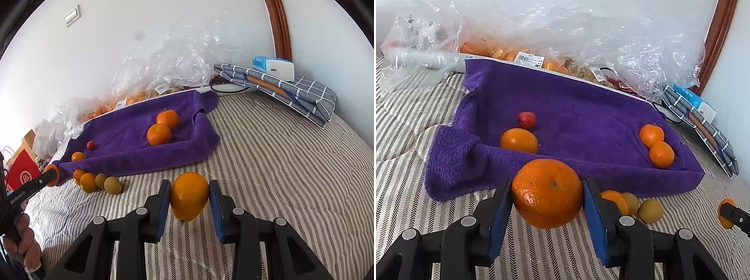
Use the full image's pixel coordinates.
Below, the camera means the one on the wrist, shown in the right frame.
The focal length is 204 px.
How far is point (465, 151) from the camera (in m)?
0.142
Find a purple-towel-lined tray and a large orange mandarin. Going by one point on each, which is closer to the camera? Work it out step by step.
Purple-towel-lined tray: at (583, 112), depth ≈ 32.6 cm
Large orange mandarin: at (547, 192), depth ≈ 10.2 cm
Comparison: 10.2 < 32.6
Answer: large orange mandarin
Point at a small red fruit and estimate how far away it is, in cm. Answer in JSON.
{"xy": [526, 119], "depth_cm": 23.6}
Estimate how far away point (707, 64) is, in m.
0.571
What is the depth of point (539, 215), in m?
0.100
